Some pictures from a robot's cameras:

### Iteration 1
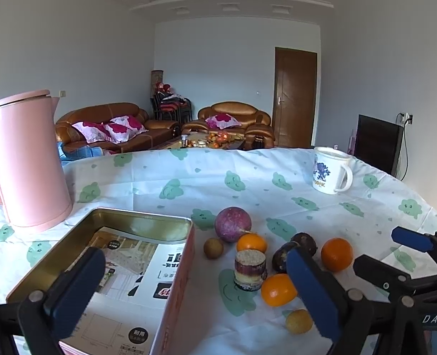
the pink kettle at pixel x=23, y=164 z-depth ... 23 cm.
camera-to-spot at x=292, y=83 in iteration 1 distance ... 395 cm.

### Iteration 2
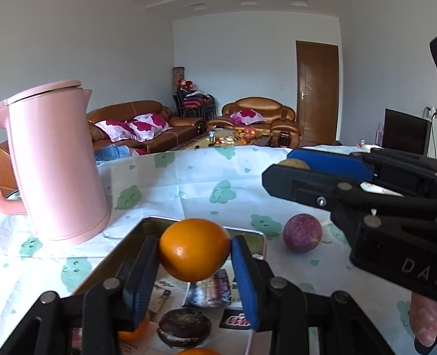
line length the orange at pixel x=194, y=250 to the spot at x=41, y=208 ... 26 cm.
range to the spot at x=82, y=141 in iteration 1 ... 208 cm.
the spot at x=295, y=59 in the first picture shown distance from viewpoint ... 376 cm.
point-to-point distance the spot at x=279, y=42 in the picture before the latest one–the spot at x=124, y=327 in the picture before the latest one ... 476 cm.
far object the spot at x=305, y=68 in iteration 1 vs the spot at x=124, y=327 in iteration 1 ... The spot at x=305, y=68 in iteration 1.
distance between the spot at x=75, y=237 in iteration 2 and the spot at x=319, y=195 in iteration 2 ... 31 cm.
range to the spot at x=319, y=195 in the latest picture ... 10 cm.
